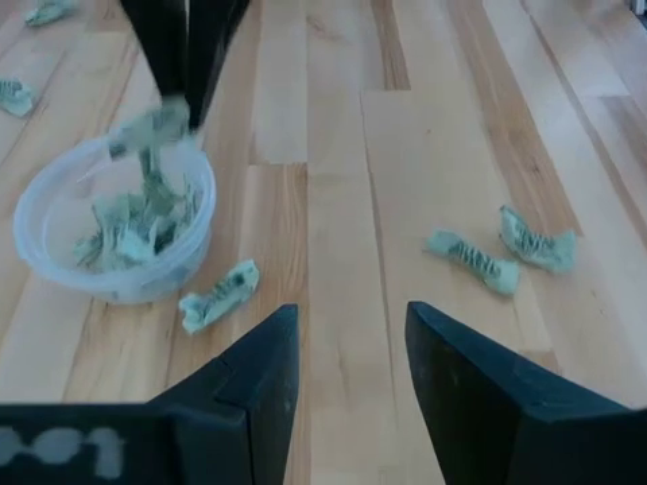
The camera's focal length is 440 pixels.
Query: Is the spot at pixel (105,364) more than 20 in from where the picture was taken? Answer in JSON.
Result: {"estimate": false}
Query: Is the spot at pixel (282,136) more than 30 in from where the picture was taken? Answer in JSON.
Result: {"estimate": false}
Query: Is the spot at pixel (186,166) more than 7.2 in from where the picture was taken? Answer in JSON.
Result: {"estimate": true}
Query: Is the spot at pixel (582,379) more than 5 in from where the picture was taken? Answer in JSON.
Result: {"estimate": true}
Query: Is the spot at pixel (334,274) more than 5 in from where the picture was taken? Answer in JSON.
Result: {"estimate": true}
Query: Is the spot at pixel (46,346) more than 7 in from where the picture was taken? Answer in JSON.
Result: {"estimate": true}
